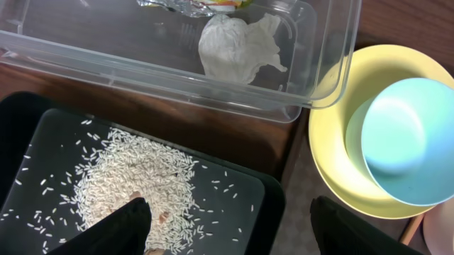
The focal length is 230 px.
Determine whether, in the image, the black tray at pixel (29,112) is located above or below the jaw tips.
above

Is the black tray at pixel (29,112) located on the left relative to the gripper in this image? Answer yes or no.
yes

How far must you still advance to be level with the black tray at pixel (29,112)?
approximately 13.8 centimetres

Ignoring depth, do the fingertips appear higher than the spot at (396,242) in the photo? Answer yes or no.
yes

